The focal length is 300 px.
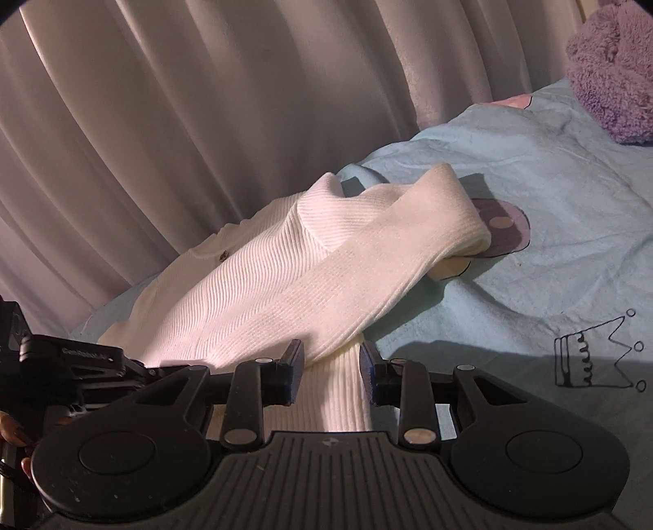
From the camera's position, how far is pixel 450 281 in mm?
190

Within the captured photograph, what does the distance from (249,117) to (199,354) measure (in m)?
0.36

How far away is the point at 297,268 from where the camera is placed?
274 millimetres

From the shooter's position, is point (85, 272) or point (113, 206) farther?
point (85, 272)

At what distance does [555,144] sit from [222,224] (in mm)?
536

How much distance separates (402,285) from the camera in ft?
0.59

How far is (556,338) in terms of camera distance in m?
0.13

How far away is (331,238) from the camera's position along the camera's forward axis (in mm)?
271

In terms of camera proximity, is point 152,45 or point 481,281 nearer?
point 481,281

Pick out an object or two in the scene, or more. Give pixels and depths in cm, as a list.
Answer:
- sheet [551,253]: 16.2 cm

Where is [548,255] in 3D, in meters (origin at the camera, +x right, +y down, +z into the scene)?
(0.143, -0.013, 0.162)

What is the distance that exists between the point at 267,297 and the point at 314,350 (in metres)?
0.10

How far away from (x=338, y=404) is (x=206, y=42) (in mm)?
484

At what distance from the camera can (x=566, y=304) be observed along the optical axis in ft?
0.44

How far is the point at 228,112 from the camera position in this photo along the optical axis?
40.7 cm

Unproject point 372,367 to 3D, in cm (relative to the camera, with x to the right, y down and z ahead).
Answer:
(1.4, 3.1, 10.0)

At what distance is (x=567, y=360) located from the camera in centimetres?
11.6

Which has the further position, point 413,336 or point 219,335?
point 219,335
